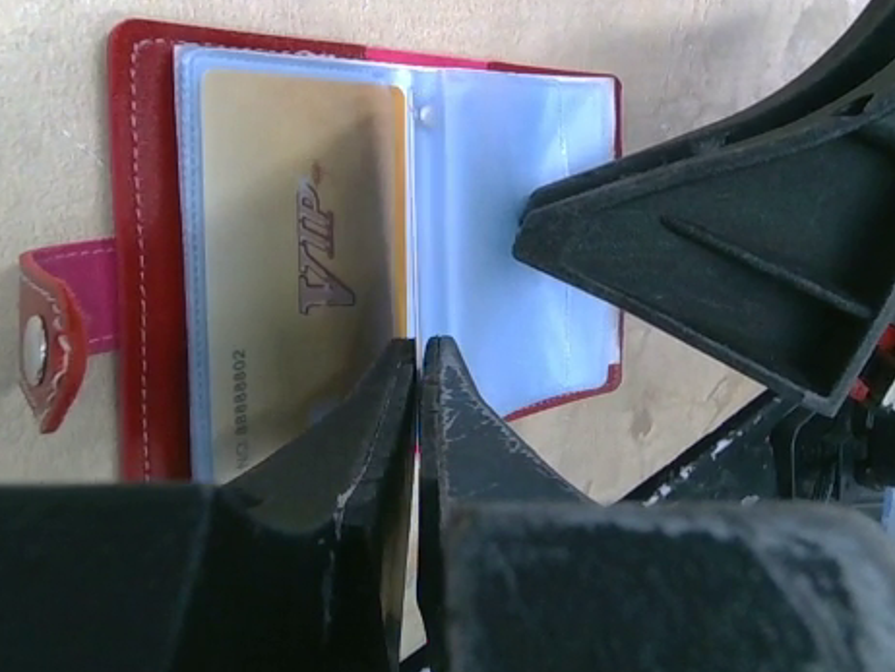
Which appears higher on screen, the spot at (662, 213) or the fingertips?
the spot at (662, 213)
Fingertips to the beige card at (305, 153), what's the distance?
roughly 51 mm
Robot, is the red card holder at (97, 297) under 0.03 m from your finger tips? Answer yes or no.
no
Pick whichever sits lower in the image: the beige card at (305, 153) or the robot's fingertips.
the robot's fingertips
